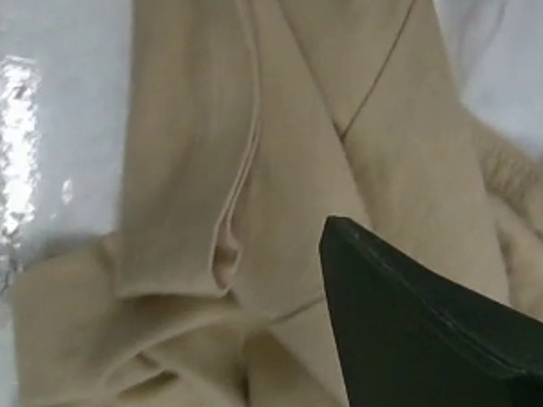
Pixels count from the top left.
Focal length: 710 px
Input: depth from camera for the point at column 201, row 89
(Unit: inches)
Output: 8.8 in
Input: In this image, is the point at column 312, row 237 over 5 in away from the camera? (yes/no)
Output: Yes
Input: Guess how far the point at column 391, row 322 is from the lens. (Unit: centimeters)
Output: 11.0 cm
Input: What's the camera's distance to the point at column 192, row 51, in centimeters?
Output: 22.0 cm
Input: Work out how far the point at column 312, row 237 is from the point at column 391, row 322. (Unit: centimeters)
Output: 12.7 cm
